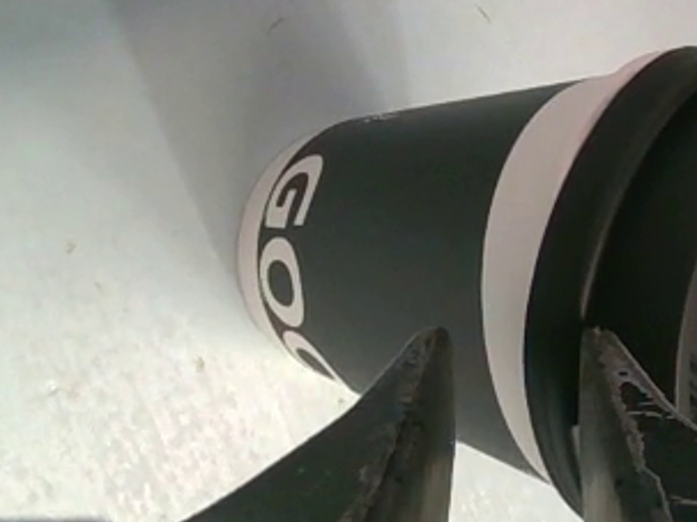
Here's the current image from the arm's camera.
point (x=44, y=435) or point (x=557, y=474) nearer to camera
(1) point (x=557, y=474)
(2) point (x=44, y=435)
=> 1
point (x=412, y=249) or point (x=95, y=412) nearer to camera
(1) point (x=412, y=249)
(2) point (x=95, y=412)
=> 1
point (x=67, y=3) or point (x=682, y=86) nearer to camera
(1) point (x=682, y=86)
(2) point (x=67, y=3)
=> 1
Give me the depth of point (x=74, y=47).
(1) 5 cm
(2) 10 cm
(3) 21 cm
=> 3
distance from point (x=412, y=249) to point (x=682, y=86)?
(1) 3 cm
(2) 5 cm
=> 2
